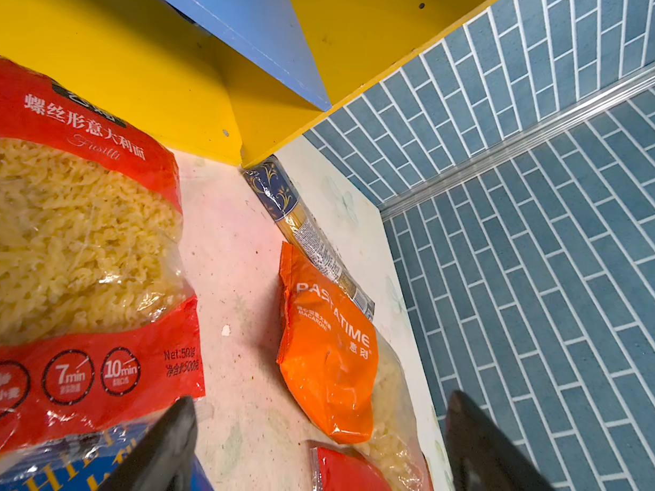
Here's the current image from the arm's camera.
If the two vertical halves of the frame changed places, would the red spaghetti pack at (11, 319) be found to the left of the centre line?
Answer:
No
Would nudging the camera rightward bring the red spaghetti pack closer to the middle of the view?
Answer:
No
